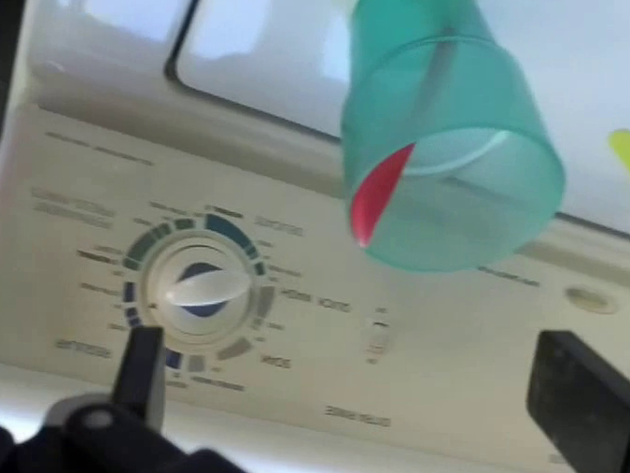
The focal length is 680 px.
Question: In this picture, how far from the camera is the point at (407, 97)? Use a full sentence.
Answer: The camera is separated from the point at (407, 97) by 11.4 inches.

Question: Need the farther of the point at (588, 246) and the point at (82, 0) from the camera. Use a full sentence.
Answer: Measured from the camera, the farther of the point at (588, 246) and the point at (82, 0) is the point at (588, 246).

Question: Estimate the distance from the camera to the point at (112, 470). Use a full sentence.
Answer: The point at (112, 470) has a depth from the camera of 3.8 inches.

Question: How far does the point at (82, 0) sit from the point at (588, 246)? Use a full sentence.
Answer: Measured point to point, the point at (588, 246) and the point at (82, 0) are 15.5 inches apart.

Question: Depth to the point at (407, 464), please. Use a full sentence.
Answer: In this image, the depth of the point at (407, 464) is roughly 17.0 inches.

